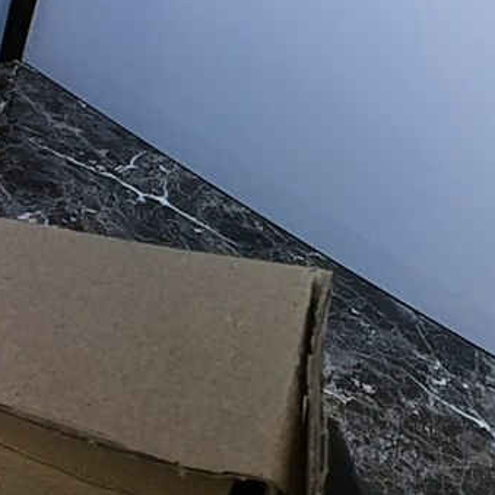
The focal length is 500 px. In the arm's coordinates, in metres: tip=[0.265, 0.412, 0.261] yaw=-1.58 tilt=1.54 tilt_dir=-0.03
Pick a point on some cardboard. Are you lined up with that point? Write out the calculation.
Cardboard: pixel (51, 380)
Going straight down, the gripper lands: below the image
Offset right in the image ≈ -0.049 m
Offset up in the image ≈ -0.009 m, ignoring height (the point only appears above the landing spot because of the viewpoint)
Image right, in the arm's axes = (cos(yaw), sin(yaw)) = (cos(-1.58), sin(-1.58)) = (-0.009, -1.000)
Image up, in the arm's axes = (-sin(yaw), cos(yaw)) = (1.000, -0.009)
Move = offset right × image right + offset up × image up = -0.049 × (-0.009, -1.000) + (-0.009) × (1.000, -0.009) = (-0.009, 0.049) m
Target = tip + move = (0.265, 0.412) + (-0.009, 0.049) = (0.256, 0.461) m
Distance to move = √((-0.009)² + 0.049²) = 0.050 m
Lined up (within 0.02 m)? 0.050 ≥ 0.02, so no
